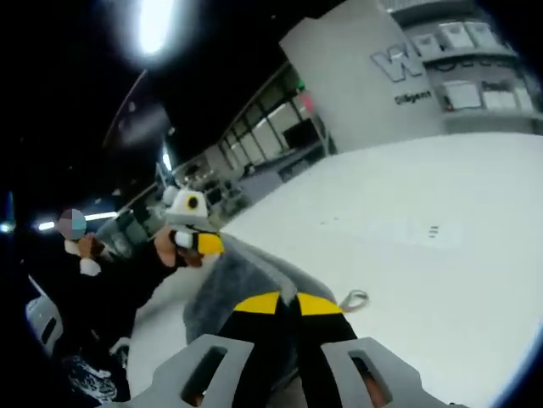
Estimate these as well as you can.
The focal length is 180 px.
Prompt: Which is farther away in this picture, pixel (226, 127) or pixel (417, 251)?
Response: pixel (226, 127)

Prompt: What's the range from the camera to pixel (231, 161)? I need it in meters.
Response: 6.09

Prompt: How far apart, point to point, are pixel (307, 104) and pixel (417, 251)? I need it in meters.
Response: 2.65

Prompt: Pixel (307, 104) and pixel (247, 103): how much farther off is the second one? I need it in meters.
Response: 1.72

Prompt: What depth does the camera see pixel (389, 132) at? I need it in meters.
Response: 1.93

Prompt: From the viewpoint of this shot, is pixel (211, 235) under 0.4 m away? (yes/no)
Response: yes

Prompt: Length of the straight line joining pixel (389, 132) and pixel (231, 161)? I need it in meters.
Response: 5.36

